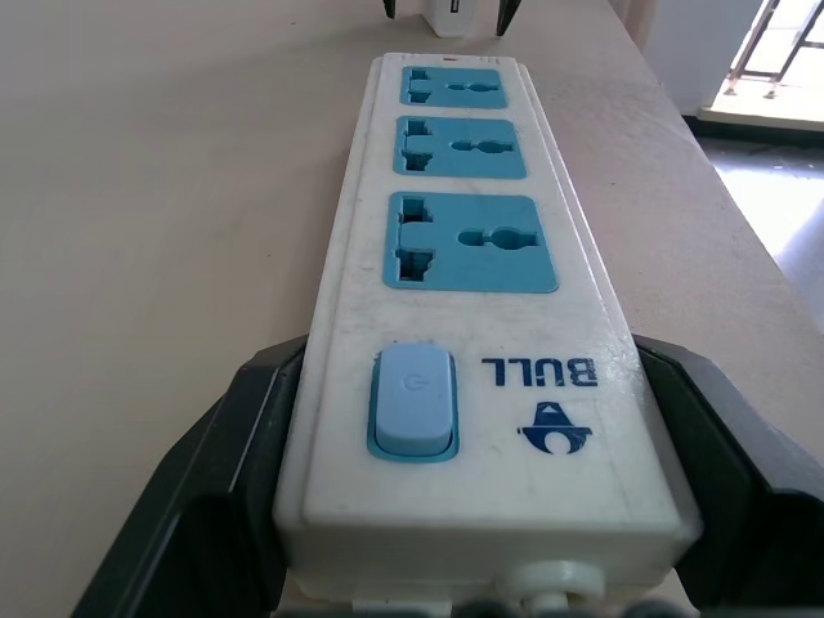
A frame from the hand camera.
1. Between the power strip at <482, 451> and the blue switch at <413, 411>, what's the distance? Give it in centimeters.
~1.1 centimeters.
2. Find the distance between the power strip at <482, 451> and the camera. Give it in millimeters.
~70 millimeters.
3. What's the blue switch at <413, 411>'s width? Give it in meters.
~0.012 meters.
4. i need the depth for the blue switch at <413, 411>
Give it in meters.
~0.071 meters.
